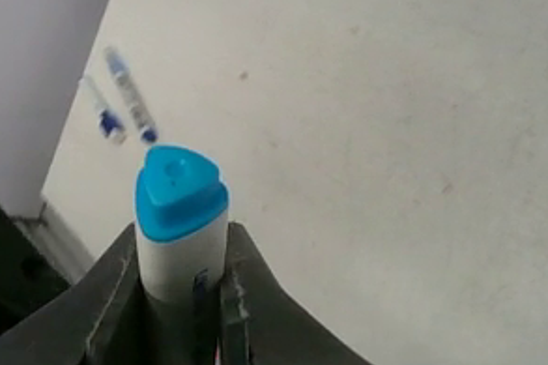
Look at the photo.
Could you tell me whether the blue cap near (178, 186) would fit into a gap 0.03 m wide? Yes.
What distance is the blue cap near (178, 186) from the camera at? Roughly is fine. 0.11 m or so.
